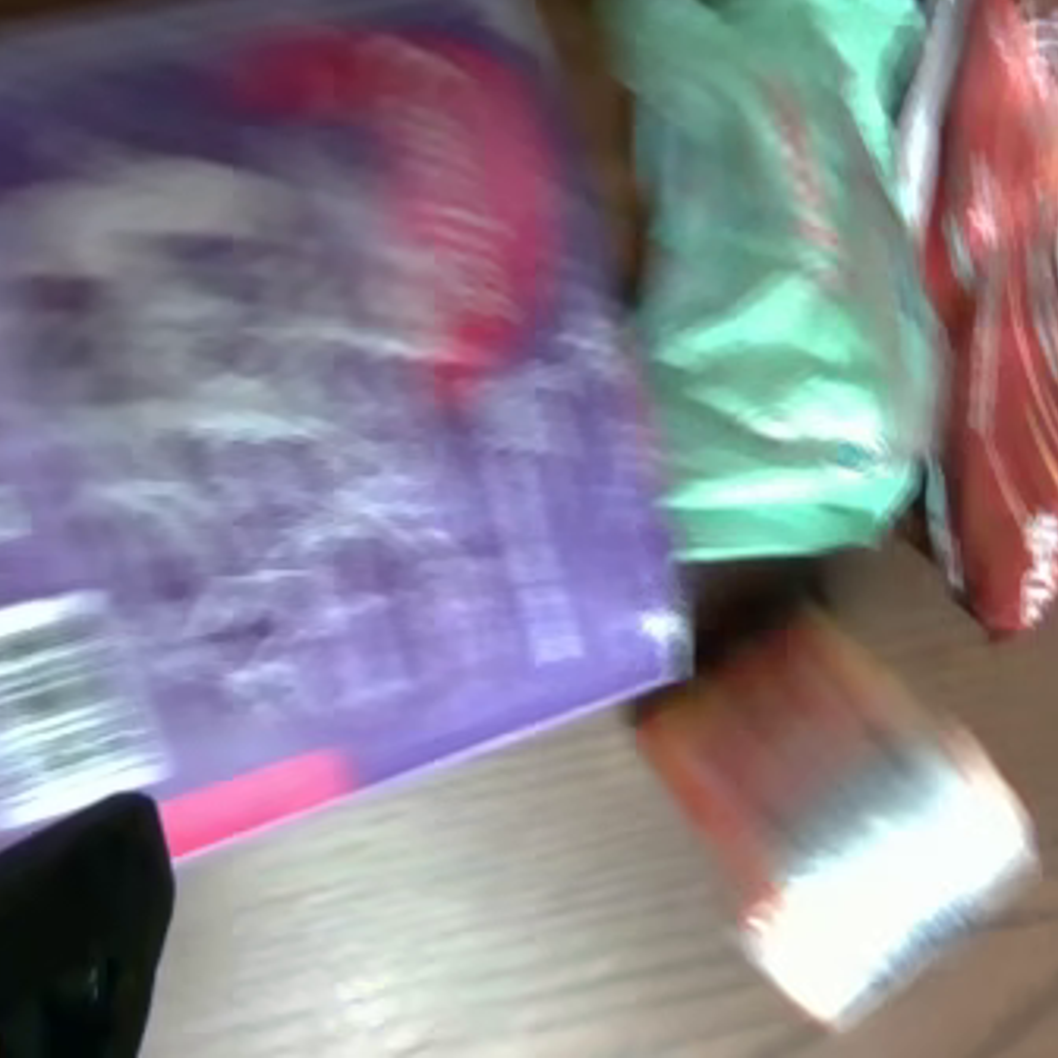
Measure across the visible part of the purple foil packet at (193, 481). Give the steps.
True size ≈ 12.2 cm
Edge pixels: (81, 20), (275, 818)
Size in the image = √((275 - 81)² + (818 - 20)²) = 821 px
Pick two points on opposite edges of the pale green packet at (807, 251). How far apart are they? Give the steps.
True size ≈ 5.0 cm
Edge pixels: (651, 267), (908, 241)
Size in the image = √((908 - 651)² + (267 - 241)²) = 258 px
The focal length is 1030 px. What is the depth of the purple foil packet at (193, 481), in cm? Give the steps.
Depth = focal length · true size / size in the image = 1030 · 12.2 / 821 = 15.3 cm
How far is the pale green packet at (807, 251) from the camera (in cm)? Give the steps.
Depth = focal length · true size / size in the image = 1030 · 5.0 / 258 = 20.0 cm
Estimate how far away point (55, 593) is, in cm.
14.5
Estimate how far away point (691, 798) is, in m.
0.235
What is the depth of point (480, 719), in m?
0.171
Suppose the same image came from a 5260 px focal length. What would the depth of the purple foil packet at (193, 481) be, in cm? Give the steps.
Depth = focal length · true size / size in the image = 5260 · 12.2 / 821 = 78.2 cm
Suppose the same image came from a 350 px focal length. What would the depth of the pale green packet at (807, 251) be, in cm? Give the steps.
Depth = focal length · true size / size in the image = 350 · 5.0 / 258 = 6.8 cm
